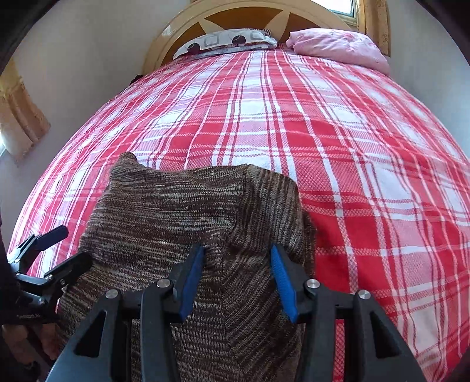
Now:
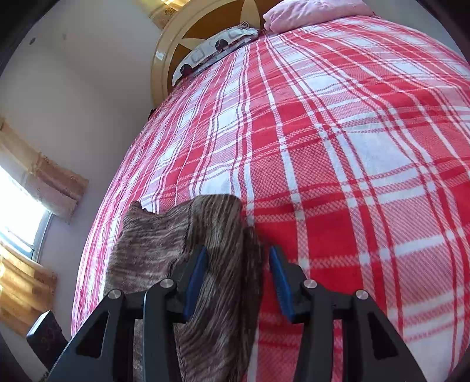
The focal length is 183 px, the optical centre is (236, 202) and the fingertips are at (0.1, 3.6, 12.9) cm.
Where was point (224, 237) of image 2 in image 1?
[284, 213]
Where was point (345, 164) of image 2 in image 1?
[370, 185]
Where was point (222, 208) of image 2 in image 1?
[280, 185]
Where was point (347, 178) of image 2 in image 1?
[371, 196]
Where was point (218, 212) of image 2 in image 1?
[277, 187]
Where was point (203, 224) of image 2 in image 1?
[259, 195]
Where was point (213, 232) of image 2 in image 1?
[269, 205]
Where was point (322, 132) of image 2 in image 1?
[355, 156]
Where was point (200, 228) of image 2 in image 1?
[255, 198]
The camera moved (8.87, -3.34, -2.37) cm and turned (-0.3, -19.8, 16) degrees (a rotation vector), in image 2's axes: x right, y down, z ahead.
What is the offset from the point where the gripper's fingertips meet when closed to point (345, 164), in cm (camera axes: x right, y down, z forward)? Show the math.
Same point in image 1: (370, 185)
Lens distortion: too large to triangulate
Depth ≈ 12.2 cm
Right of the camera ≈ 8.5 cm
Down from the camera ≈ -3.0 cm
From the fingertips = (right, down, depth) − fingertips = (8.5, -3.0, 12.2) − (0.1, 3.6, 12.9) = (8.4, -6.6, -0.7) cm
Would the fingertips close on that exact spot? no
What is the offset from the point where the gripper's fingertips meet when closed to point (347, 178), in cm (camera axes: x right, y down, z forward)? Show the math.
Same point in image 1: (371, 196)
Lens distortion: too large to triangulate
Depth ≈ 11.6 cm
Right of the camera ≈ 8.1 cm
Down from the camera ≈ -1.8 cm
From the fingertips = (right, down, depth) − fingertips = (8.1, -1.8, 11.6) − (0.1, 3.6, 12.9) = (8.0, -5.4, -1.3) cm
Would the fingertips close on that exact spot? no
